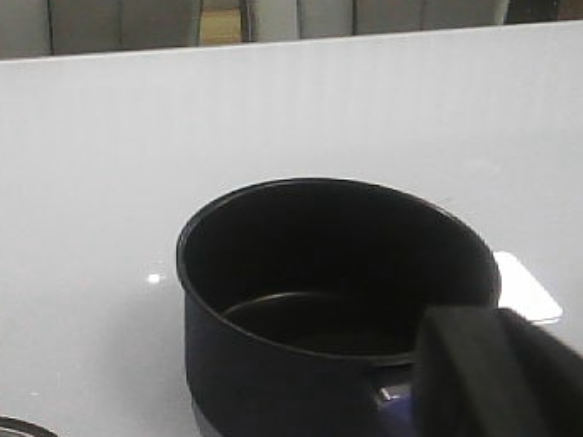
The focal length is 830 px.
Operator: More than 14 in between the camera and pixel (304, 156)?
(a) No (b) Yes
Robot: (b) Yes
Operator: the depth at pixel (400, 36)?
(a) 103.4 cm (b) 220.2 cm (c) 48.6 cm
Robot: (a) 103.4 cm
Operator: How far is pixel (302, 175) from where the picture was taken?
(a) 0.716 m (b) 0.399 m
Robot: (a) 0.716 m
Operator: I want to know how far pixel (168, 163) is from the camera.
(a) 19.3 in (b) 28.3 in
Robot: (b) 28.3 in
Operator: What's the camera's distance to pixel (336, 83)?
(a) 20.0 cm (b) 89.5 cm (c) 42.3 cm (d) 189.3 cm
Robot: (b) 89.5 cm
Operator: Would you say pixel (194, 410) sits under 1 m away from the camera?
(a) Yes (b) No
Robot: (a) Yes
